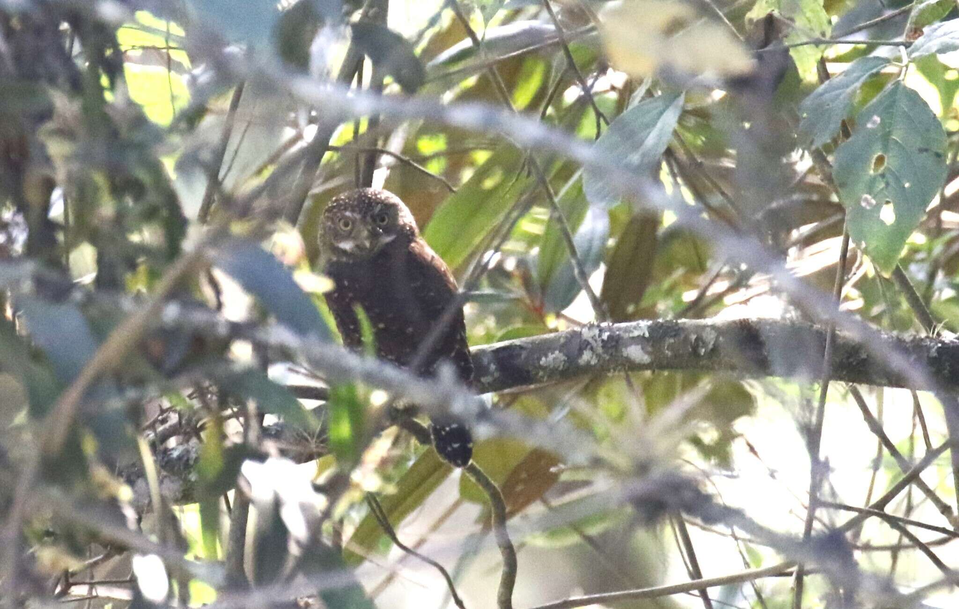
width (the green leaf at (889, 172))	6 centimeters
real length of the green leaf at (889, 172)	9 centimeters
